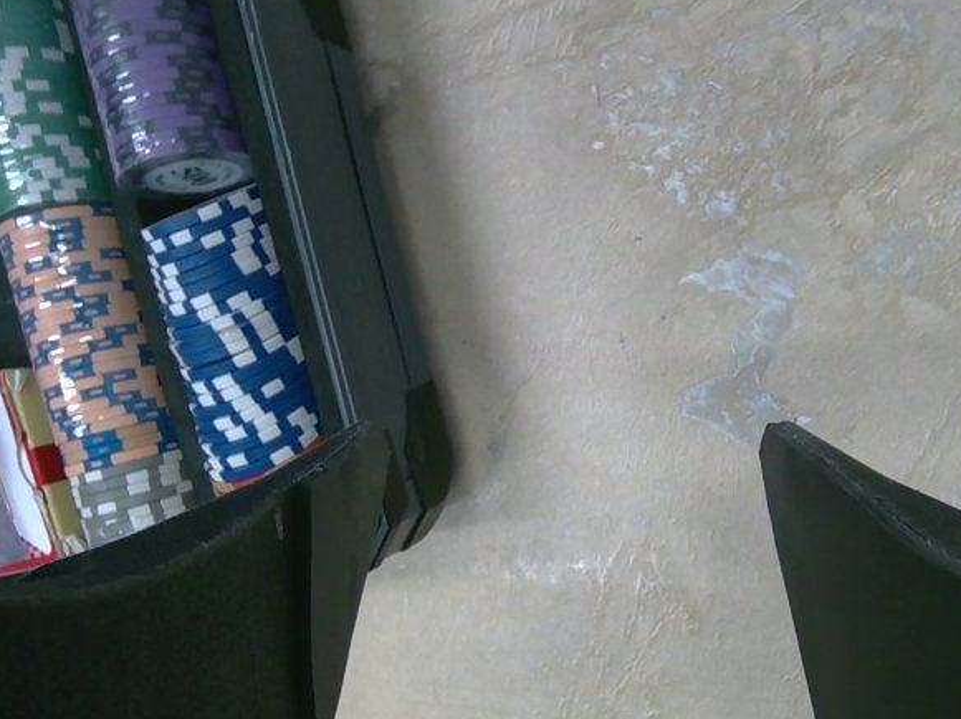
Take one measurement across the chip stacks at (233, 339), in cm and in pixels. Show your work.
Physical span ≈ 3.3 cm
Opposite edges: (175, 356), (293, 322)
Span in pixels = √((293 - 175)² + (356 - 322)²) = 123 px
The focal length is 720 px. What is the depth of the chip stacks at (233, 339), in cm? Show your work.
Distance from the camera = focal length · physical span / span in pixels = 720 · 3.3 / 123 = 19.3 cm
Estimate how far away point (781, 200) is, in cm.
20.4
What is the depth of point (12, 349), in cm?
23.7
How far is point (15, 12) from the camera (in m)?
0.21
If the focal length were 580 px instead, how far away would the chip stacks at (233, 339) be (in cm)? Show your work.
Distance from the camera = focal length · physical span / span in pixels = 580 · 3.3 / 123 = 15.6 cm
